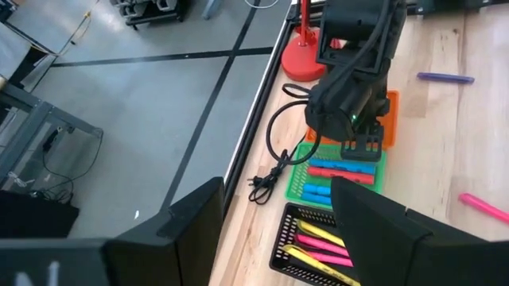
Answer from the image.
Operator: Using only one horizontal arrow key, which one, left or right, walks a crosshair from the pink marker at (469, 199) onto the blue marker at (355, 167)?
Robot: left
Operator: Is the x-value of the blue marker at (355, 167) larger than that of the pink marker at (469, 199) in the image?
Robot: no
